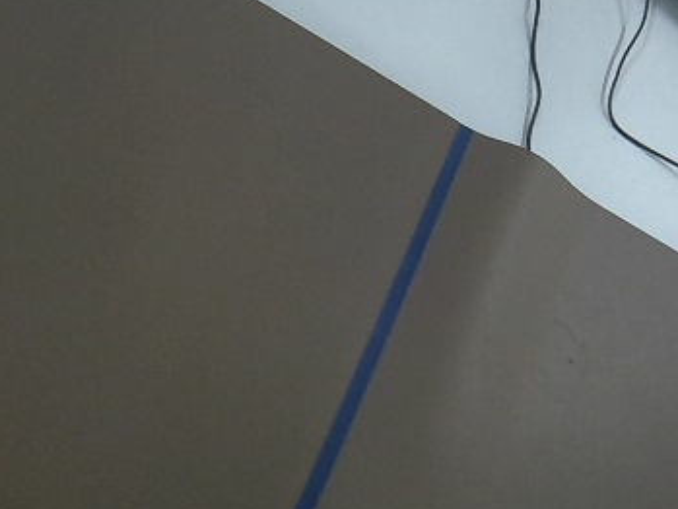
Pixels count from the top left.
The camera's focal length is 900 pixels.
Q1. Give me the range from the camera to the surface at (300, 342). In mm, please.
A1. Depth: 491mm.

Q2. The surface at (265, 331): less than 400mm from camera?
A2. No

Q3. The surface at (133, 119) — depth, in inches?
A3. 19.9in or so.

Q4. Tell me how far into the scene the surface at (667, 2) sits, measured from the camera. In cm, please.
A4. 85.3cm, roughly.

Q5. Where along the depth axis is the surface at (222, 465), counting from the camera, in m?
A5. 0.453m from the camera.

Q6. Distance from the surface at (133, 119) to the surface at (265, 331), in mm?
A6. 137mm or so.

